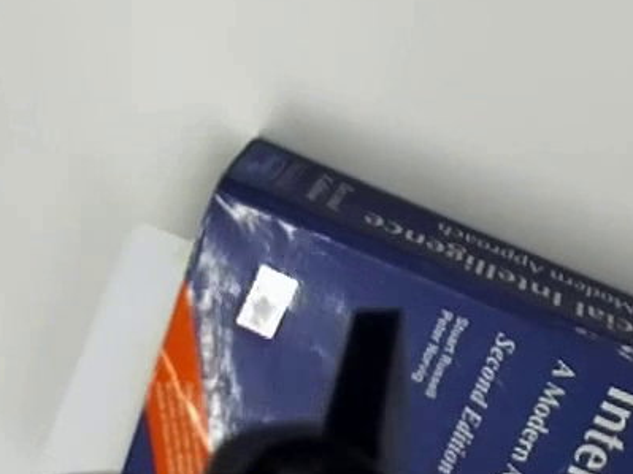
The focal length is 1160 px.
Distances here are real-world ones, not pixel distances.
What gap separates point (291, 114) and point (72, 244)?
0.12 meters

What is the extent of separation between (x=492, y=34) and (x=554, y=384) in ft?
0.41

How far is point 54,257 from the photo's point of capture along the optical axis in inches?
19.85

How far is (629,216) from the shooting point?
419mm

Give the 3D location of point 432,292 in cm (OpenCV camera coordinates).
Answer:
(4.1, 1.9, 40.5)

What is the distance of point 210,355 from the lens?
444mm

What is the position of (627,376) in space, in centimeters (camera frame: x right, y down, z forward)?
(10.8, 4.9, 39.5)

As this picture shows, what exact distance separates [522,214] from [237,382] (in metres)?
0.12

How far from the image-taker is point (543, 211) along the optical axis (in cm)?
42.8

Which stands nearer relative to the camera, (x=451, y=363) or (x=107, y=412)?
(x=451, y=363)

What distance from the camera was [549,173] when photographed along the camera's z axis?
1.382ft

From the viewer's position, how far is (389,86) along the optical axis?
426mm

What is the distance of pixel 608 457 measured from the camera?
406mm

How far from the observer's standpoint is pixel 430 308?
16.03 inches

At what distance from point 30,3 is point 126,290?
0.11 m

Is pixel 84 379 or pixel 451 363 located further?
pixel 84 379

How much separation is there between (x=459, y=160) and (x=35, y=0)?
169 mm

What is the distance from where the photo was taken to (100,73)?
18.10 inches

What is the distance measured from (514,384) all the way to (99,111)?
193mm

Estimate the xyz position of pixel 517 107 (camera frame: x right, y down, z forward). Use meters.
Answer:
(0.073, -0.047, 0.415)
